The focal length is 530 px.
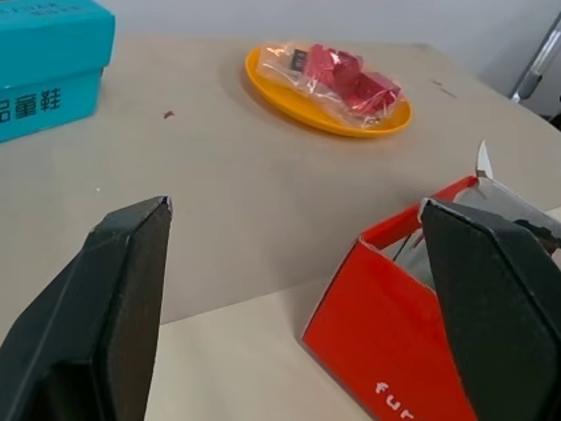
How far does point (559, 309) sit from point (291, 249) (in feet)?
1.017

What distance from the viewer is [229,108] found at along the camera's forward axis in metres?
0.507

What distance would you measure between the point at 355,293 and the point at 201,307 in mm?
101

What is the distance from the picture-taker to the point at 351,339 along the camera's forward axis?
0.271 meters

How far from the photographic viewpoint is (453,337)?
0.091 meters

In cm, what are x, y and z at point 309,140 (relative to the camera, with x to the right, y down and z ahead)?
(2.8, -6.7, 50.2)

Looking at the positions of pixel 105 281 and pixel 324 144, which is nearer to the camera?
pixel 105 281

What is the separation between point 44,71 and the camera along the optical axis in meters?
0.344

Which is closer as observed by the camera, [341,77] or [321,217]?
[321,217]

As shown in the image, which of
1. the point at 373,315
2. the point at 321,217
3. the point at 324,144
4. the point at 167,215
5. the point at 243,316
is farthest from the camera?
the point at 324,144

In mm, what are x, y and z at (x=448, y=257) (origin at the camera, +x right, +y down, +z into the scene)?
(30, 8, 95)

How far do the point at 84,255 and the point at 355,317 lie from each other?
0.681ft

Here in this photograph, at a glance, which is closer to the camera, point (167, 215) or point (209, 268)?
point (167, 215)

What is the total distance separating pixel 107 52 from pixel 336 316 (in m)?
0.260

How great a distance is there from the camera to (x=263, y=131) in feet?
1.613

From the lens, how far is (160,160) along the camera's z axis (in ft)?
1.358

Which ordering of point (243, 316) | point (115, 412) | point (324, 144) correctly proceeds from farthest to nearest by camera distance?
point (324, 144)
point (243, 316)
point (115, 412)

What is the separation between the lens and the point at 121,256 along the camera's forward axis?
0.073 metres

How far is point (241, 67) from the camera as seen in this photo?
58.6cm

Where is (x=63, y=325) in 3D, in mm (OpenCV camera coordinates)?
(-27, 14, 64)

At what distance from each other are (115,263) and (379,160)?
0.460 meters

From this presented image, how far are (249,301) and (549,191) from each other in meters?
0.394

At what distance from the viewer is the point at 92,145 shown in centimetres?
40.3
